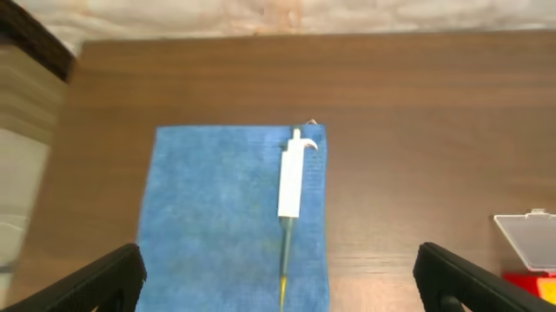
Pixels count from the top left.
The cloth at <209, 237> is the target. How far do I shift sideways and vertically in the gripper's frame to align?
Left: 0.108 meters / down: 0.218 meters

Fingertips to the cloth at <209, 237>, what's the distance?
About 0.343 meters

